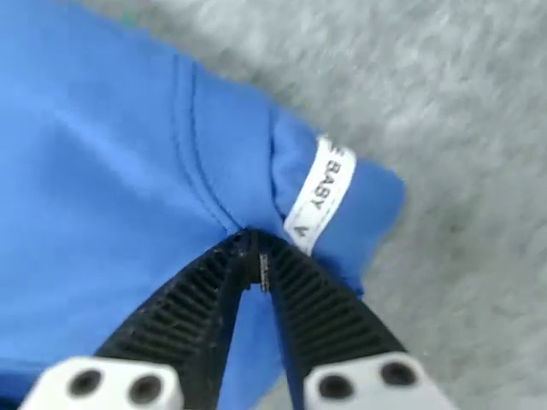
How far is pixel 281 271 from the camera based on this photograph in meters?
0.11

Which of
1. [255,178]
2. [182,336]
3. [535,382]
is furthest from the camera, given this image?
[535,382]

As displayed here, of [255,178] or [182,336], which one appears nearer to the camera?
[182,336]

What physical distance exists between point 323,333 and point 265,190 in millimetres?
43

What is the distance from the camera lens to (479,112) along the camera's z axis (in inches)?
4.19

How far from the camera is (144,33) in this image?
9.8 cm

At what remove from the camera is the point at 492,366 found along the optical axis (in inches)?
5.70

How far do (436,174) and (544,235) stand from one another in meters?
0.04

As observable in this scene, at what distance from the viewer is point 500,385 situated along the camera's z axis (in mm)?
150

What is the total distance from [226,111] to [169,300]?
5.2cm

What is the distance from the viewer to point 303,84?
0.10 meters

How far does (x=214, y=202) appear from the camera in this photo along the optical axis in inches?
4.48

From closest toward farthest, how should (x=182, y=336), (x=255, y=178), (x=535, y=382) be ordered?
(x=182, y=336) < (x=255, y=178) < (x=535, y=382)

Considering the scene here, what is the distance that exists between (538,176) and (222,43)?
98 millimetres

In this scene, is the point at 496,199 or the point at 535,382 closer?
the point at 496,199

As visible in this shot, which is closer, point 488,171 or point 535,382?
point 488,171

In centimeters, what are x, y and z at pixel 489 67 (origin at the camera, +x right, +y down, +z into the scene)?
(5.8, -3.5, 10.2)

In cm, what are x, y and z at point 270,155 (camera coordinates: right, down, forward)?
(0.0, -1.2, 10.9)

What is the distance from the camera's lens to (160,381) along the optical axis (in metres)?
0.07

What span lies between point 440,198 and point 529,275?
0.04 metres

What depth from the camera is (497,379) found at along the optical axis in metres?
0.15

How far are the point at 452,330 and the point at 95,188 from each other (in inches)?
5.02

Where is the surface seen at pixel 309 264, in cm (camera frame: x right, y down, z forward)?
(1.1, 1.8, 10.8)
